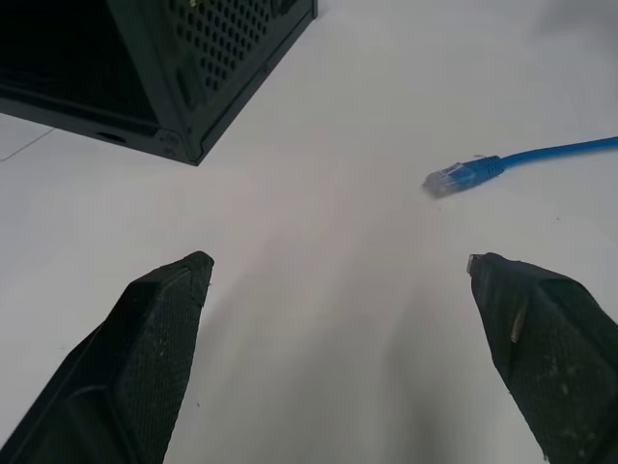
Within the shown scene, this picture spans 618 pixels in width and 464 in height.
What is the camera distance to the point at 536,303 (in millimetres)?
70

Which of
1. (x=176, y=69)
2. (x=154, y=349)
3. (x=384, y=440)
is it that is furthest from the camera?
(x=176, y=69)

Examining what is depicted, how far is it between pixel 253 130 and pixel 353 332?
142mm

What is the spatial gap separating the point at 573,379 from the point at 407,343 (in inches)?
3.54

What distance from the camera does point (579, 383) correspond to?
0.061m

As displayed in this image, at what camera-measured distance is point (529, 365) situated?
74mm

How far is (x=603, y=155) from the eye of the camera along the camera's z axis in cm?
20.5

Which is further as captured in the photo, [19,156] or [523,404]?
[19,156]

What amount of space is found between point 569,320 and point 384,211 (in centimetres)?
13.1

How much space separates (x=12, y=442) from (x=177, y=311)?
0.104ft

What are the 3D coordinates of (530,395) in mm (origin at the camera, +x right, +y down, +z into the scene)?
(43, 32, 74)

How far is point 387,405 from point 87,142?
22.8 cm

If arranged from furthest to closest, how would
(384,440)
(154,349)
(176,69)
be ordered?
(176,69) → (384,440) → (154,349)

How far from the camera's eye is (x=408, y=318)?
15.7 cm

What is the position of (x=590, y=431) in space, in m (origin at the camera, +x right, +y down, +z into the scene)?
(0.044, 0.031, 0.059)

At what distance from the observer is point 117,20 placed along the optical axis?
16.5 cm

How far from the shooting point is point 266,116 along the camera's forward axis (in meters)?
0.243

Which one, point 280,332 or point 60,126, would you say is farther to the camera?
point 60,126

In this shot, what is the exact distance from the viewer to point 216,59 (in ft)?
0.693

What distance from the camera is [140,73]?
185 mm

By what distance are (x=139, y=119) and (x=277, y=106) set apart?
0.085 metres

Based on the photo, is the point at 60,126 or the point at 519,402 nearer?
the point at 519,402

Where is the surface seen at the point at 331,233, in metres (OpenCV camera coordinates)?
(0.011, 0.000, 0.185)
